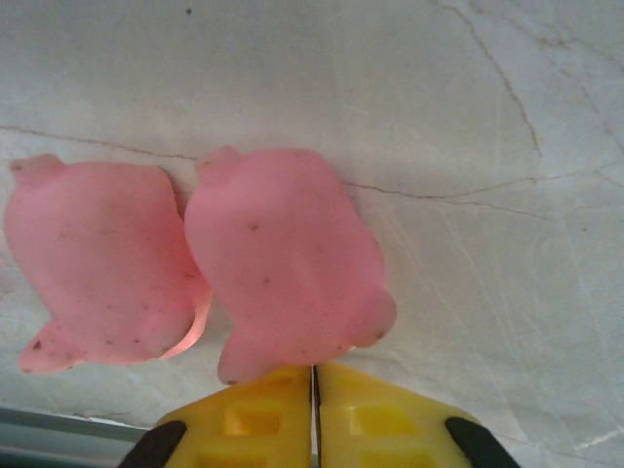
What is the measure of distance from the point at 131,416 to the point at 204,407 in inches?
2.78

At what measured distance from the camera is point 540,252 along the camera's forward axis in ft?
0.27

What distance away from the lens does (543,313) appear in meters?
0.09

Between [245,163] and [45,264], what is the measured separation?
0.04 meters

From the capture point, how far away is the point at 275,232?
0.218 ft

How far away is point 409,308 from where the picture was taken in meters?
0.09

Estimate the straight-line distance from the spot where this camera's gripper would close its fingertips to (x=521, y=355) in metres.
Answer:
0.05

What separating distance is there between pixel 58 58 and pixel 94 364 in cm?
8.3

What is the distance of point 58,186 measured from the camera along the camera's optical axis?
68mm

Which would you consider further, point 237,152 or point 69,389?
point 69,389

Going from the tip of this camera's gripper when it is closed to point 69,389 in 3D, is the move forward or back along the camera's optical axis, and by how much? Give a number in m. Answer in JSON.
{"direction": "forward", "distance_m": 0.025}

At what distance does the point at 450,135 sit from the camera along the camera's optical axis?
0.236 feet

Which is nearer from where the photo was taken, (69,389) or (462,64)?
(462,64)

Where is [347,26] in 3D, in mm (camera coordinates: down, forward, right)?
(-36, 65, 7)

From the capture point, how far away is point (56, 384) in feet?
0.38

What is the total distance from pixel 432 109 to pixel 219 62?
40 millimetres

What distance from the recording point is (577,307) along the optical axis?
3.43 inches

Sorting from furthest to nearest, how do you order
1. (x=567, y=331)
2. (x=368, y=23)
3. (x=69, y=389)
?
(x=69, y=389) → (x=567, y=331) → (x=368, y=23)

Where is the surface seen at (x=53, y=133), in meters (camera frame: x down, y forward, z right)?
(-0.021, 0.079, -0.053)

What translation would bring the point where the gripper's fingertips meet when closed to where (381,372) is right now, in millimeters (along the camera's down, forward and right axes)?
(2, 9, 18)

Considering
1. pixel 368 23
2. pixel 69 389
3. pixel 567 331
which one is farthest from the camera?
pixel 69 389

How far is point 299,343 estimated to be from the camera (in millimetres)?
75

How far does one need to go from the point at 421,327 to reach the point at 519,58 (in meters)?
0.06

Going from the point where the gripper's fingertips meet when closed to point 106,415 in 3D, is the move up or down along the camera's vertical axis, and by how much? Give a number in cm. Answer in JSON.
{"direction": "down", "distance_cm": 2.3}

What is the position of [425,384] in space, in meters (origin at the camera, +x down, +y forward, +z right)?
(0.040, 0.102, 0.032)
